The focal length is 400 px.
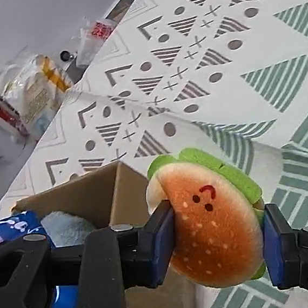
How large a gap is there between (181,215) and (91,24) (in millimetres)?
1397

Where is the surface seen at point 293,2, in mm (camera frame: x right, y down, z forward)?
(150, -164, 398)

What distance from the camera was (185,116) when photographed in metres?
0.409

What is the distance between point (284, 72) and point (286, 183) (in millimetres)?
122

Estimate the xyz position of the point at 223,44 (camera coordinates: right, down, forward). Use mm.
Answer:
(77, -125, 445)

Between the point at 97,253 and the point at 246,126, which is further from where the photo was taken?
the point at 246,126

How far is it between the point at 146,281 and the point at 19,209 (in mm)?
308

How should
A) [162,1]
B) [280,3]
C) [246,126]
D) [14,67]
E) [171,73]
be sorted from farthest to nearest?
[14,67], [162,1], [171,73], [280,3], [246,126]

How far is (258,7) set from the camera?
433 millimetres

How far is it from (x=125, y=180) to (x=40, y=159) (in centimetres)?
30.2

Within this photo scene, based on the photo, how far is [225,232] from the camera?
124 mm

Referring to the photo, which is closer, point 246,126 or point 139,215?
point 139,215

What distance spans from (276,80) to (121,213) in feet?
0.663

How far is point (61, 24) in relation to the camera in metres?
1.472

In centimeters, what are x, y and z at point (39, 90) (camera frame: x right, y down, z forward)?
(-38.3, -20.1, 128.8)

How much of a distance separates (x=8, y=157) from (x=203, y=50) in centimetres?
126.7

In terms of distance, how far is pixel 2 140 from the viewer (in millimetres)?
1497

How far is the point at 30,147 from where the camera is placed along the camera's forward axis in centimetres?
152.6

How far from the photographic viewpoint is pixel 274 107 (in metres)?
0.354

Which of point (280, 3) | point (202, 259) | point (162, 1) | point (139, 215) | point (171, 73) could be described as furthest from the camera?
point (162, 1)

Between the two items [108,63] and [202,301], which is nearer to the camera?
[202,301]

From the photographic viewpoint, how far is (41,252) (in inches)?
3.48

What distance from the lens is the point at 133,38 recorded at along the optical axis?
57.0cm
